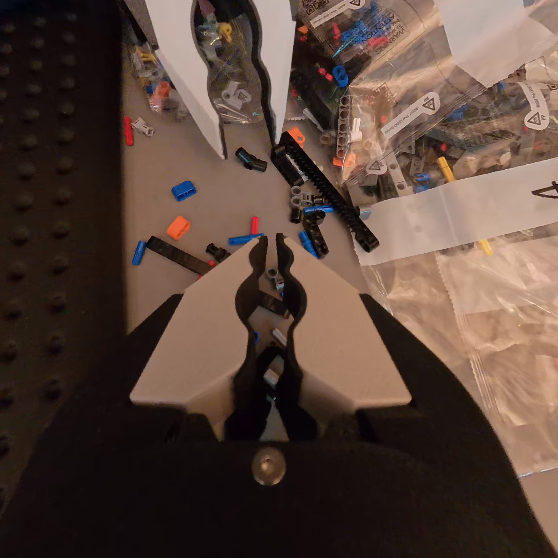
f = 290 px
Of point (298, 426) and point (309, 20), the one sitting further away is point (309, 20).
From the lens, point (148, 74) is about 21.3 cm away.
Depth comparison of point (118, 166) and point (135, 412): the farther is point (118, 166).
